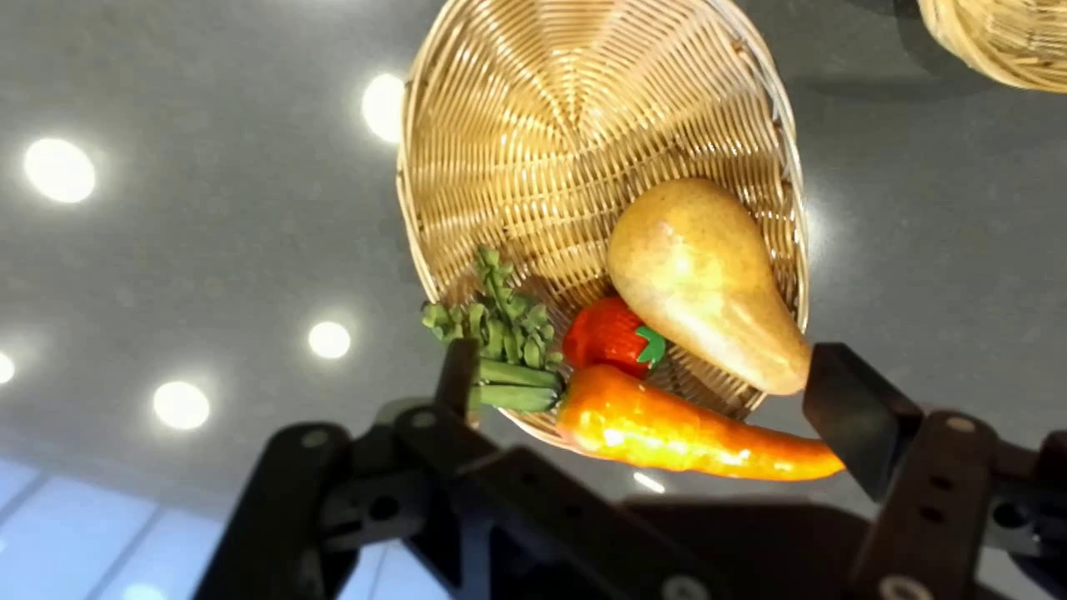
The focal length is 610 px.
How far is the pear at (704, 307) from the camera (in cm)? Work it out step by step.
Actual size: about 5.3 cm
Opposite edges: (671, 341), (765, 247)
Apparent size = sqrt((765 - 671)^2 + (341 - 247)^2) = 133 px
Distance from the camera = focal length * actual size / apparent size = 610 * 5.3 / 133 = 24.3 cm
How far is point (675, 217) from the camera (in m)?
0.238
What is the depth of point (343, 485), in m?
0.103
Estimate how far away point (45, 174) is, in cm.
30.7
